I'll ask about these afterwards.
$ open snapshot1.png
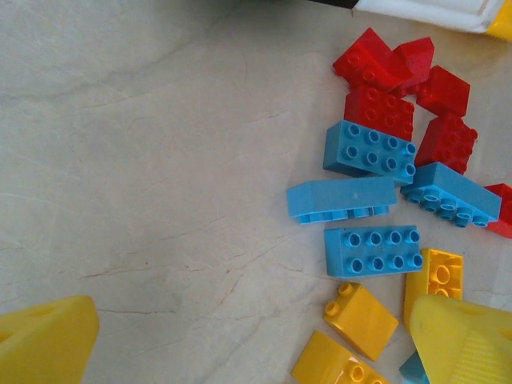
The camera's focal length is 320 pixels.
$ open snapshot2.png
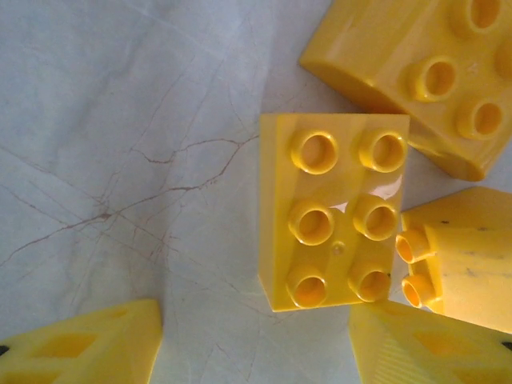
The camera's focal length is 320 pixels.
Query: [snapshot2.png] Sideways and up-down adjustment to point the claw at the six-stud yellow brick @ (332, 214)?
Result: 0.7 in right, 1.5 in up.
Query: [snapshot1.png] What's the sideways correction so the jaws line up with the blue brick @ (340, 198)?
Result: 2.1 in right.
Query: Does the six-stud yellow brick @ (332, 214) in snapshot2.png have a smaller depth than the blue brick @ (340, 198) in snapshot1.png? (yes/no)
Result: Yes.
